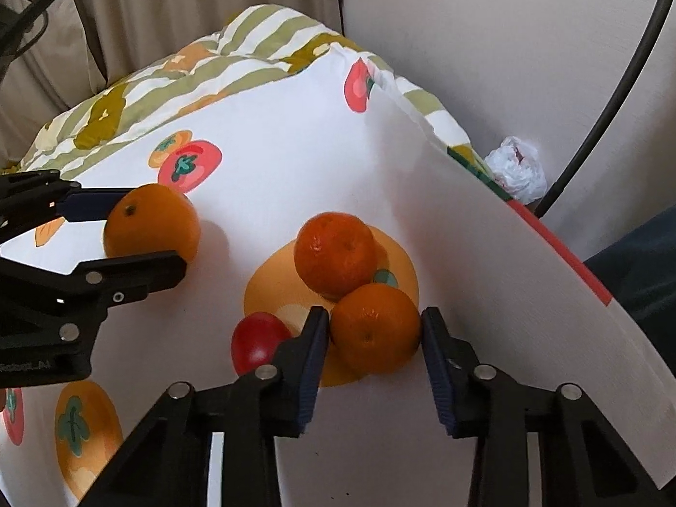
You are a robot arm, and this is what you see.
The small mandarin measures three centimetres across.
Comparing the crumpled white bag with the small red fruit, the nearer to the camera is the small red fruit.
Along the camera's viewing axis, the small mandarin is ten centimetres out.
The vector from the small mandarin @ [374, 328] to the small red fruit @ [257, 342] has a length of five centimetres.
